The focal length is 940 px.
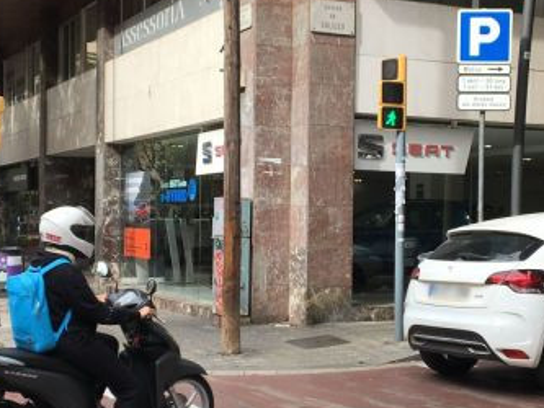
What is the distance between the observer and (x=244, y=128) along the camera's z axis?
44.9ft

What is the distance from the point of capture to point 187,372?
6.26m

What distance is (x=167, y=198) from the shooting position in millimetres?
17329

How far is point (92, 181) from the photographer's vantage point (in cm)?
2422

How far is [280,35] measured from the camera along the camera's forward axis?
13.5m

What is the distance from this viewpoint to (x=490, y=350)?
8.13m

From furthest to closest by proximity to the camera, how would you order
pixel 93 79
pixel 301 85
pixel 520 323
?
pixel 93 79 → pixel 301 85 → pixel 520 323

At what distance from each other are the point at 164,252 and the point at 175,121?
97.1 inches

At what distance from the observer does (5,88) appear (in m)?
30.0

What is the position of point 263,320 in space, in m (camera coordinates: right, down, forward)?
(-0.11, 1.66, 13.28)

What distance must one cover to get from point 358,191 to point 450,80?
2157 millimetres

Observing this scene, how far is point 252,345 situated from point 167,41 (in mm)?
7152

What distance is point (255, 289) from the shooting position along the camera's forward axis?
43.7ft

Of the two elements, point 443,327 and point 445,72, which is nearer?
point 443,327

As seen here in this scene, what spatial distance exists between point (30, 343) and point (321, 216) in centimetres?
789

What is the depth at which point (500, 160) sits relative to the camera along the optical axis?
1450 cm

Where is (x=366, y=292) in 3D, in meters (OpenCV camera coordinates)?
(1.42, 1.33, 13.95)

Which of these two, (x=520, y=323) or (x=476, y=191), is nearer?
(x=520, y=323)

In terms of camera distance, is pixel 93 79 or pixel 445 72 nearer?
pixel 445 72

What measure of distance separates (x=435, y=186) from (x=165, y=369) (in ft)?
28.9

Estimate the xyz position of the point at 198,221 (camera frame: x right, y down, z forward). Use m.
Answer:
(-1.24, 0.29, 15.98)

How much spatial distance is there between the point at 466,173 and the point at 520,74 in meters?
2.73

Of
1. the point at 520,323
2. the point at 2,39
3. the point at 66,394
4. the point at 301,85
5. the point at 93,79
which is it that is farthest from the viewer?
the point at 2,39
